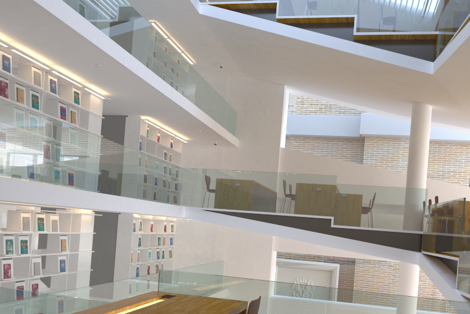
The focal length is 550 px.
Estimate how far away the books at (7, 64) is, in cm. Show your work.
Opposite edges: (6, 55), (6, 71)
True span ≈ 21.6 cm
Apparent span = 71 − 55 = 16 px
Depth = focal length × true span / apparent span = 550 × 21.6 / 16 = 742.5 cm
